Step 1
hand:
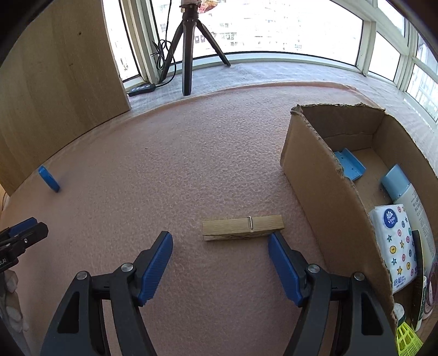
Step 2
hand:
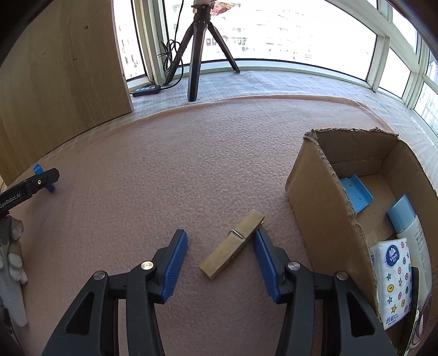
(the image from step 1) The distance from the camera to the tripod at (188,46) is 0.217 m.
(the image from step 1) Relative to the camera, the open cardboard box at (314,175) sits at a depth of 0.098 m.
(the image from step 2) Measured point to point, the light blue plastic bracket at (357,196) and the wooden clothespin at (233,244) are 0.127 m apart.
